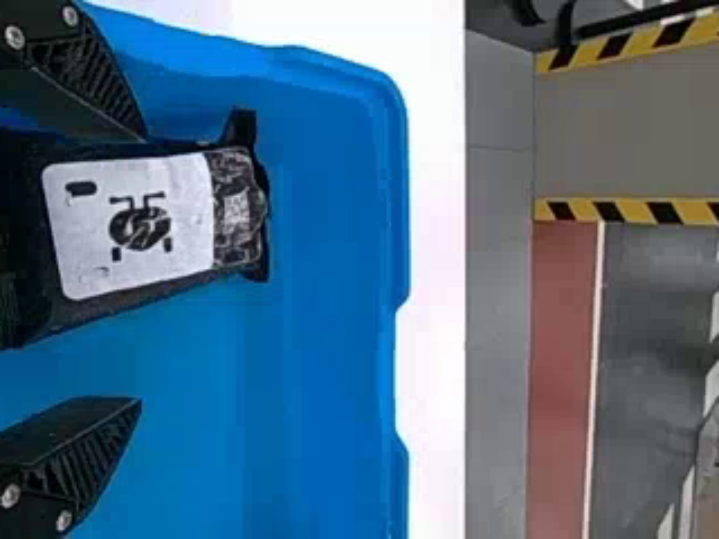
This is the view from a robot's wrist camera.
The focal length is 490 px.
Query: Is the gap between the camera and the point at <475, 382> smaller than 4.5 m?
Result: Yes.
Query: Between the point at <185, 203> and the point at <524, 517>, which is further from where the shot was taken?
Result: The point at <524, 517>.
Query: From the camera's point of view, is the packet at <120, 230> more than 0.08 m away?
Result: Yes.
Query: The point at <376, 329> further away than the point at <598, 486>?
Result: No.
